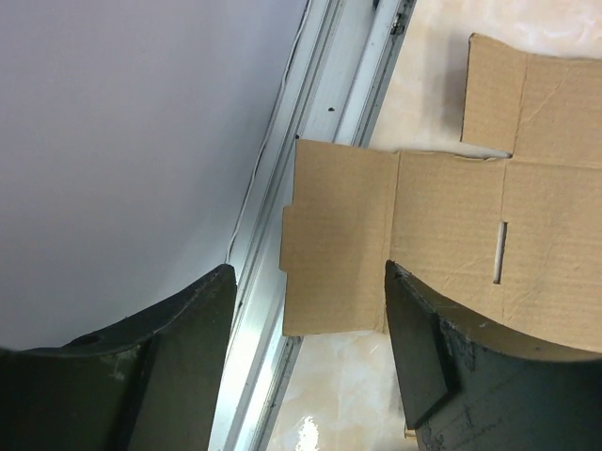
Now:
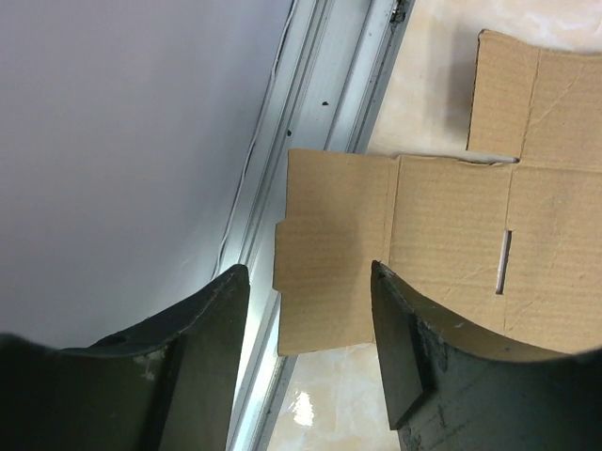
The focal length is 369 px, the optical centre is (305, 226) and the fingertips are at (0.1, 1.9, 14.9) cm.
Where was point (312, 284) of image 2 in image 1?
[316, 267]
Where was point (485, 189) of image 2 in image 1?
[481, 182]
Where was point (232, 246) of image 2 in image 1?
[241, 242]
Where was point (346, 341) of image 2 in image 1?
[348, 326]
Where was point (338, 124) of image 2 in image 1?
[342, 127]
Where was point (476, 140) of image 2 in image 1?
[469, 133]
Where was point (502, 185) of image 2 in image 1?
[497, 179]
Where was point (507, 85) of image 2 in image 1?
[498, 85]
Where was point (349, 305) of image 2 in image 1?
[351, 291]
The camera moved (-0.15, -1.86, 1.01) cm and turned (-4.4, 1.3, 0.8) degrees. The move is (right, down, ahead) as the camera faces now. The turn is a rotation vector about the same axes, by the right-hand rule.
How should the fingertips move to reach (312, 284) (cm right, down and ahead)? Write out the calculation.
Same point in image 1: (316, 267)
Lens distortion: small
With the camera's turn undone = (316, 267) rotated by (4.4, -1.3, -0.8) degrees = (308, 238)
Parallax in y = 238 − 284 = -46 px
Pixels from centre = 238 − 226 = 12 px
Depth = (focal length × move down − pixels from centre × move ahead) / parallax = (369 × (-1.86) − 12 × 1.01) / (-46) = (-686.34 − 12.12) / (-46) = -698.46 / (-46) = 15.2 cm
Right of the camera = (x − centre x) × depth / focal length = (312 − 305) × 15.2 / 369 = 0.3 cm
Down from the camera = (y − centre y) × depth / focal length = (284 − 226) × 15.2 / 369 = 2.4 cm
Offset = (right, down, depth) − fingertips = (0.3, 2.4, 15.2) − (0.1, 1.9, 14.9) = (0.2, 0.5, 0.3) cm
Between the fingers? yes
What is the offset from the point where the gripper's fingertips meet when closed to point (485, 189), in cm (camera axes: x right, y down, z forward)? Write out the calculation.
Same point in image 1: (481, 182)
Lens distortion: small
With the camera's turn undone = (481, 182) rotated by (4.4, -1.3, -0.8) degrees = (472, 151)
Parallax in y = 151 − 189 = -38 px
Pixels from centre = 151 − 226 = -75 px
Depth = (focal length × move down − pixels from centre × move ahead) / parallax = (369 × (-1.86) − (-75) × 1.01) / (-38) = (-686.34 − (-75.75)) / (-38) = -610.59 / (-38) = 16.1 cm
Right of the camera = (x − centre x) × depth / focal length = (485 − 305) × 16.1 / 369 = 7.9 cm
Down from the camera = (y − centre y) × depth / focal length = (189 − 226) × 16.1 / 369 = -1.6 cm
Offset = (right, down, depth) − fingertips = (7.9, -1.6, 16.1) − (0.1, 1.9, 14.9) = (7.8, -3.5, 1.2) cm
Between the fingers? no
